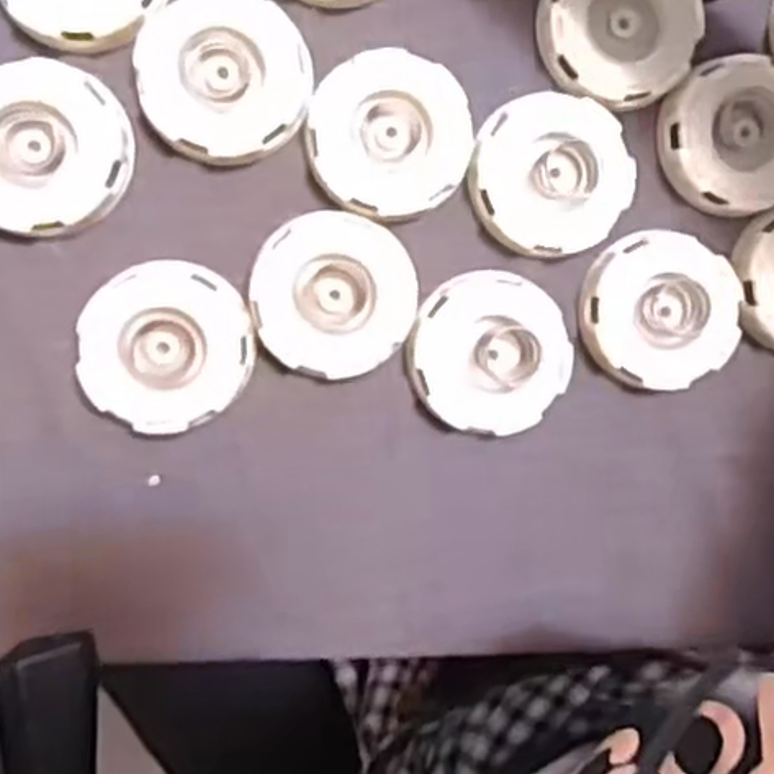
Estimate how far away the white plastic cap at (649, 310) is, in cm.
43.4
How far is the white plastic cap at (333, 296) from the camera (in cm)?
41.3
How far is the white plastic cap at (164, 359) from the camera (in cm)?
40.3
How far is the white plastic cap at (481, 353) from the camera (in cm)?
42.3
